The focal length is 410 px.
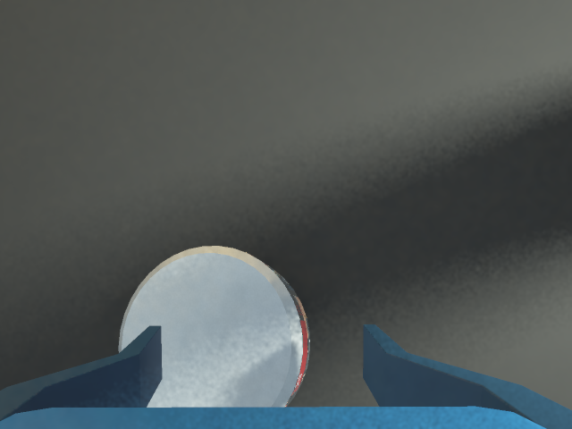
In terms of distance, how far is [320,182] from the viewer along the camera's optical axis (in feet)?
0.720

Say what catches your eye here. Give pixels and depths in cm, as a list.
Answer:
- can (222, 330): 17.3 cm

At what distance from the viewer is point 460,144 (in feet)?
0.696

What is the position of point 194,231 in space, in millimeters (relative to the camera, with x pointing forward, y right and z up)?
(224, -51, -10)

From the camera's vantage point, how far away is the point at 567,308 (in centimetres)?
18.6

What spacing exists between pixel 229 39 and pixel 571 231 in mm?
210

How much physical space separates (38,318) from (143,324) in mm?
93

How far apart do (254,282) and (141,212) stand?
0.316ft

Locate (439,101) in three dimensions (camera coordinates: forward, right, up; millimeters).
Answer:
(220, 80, 59)

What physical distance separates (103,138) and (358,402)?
0.689 ft

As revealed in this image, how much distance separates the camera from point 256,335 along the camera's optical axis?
17.0cm

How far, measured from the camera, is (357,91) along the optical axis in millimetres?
230

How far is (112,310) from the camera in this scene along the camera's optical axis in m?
0.221

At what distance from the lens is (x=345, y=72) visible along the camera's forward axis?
0.234m

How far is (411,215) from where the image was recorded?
0.207 m
